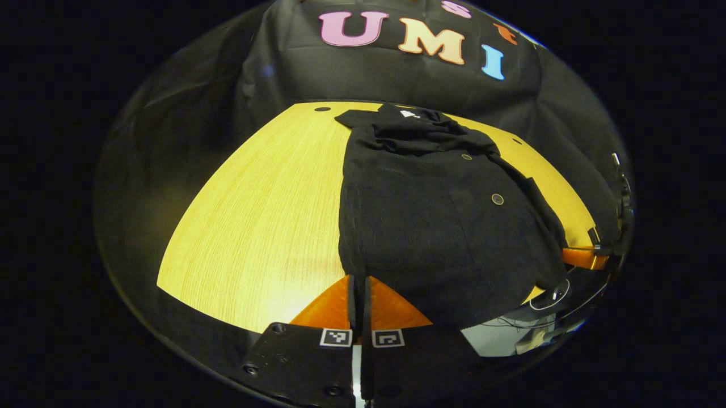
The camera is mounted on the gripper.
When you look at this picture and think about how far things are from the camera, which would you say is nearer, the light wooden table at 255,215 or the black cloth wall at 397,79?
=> The light wooden table
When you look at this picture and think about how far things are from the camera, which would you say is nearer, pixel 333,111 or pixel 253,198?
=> Pixel 253,198
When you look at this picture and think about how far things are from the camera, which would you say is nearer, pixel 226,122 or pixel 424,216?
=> Pixel 424,216
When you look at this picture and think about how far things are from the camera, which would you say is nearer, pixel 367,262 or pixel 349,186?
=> Pixel 367,262
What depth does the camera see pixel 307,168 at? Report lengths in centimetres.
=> Approximately 24.7 cm
